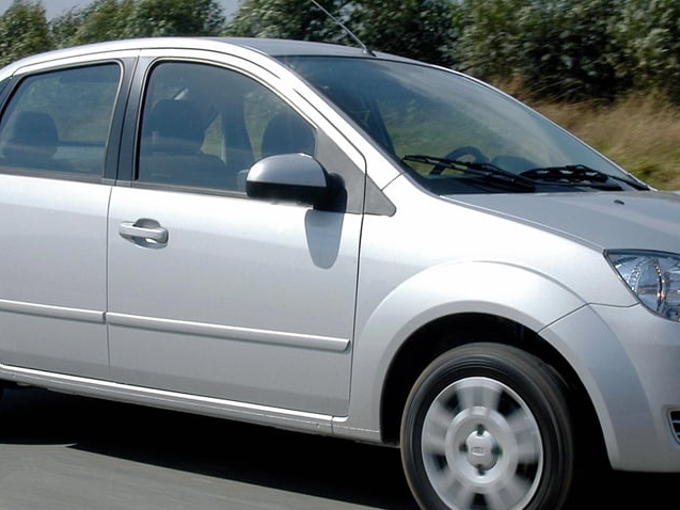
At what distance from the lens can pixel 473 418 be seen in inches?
171

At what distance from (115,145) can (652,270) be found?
7.83ft

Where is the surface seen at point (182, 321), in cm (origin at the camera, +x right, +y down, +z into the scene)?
(-60, 25, 509)

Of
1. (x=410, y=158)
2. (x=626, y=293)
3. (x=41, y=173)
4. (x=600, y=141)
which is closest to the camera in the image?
(x=626, y=293)

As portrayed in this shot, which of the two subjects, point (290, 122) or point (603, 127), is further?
point (603, 127)

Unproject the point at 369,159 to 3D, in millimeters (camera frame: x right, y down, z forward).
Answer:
(107, -340, 4759)

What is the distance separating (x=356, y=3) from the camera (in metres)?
34.5

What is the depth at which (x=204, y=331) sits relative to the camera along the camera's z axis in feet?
16.5

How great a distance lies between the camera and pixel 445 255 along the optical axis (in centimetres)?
443

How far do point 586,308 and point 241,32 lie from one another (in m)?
27.8

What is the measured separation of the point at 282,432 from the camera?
6.18 m

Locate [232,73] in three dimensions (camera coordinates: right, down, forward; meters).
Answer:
(-0.43, -0.72, 5.32)

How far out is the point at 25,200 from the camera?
5.67 m

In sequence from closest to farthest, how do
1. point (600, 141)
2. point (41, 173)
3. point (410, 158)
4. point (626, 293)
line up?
point (626, 293)
point (410, 158)
point (41, 173)
point (600, 141)

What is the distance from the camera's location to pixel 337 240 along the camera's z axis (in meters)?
4.69

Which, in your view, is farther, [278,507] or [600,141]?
[600,141]

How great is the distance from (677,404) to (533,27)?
29.7 m

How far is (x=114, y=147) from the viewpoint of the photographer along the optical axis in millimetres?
5510

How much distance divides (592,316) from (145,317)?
6.18ft

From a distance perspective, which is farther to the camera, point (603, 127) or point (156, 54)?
point (603, 127)

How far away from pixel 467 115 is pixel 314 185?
103 cm

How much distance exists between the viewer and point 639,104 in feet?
80.6

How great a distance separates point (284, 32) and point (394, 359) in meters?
25.8
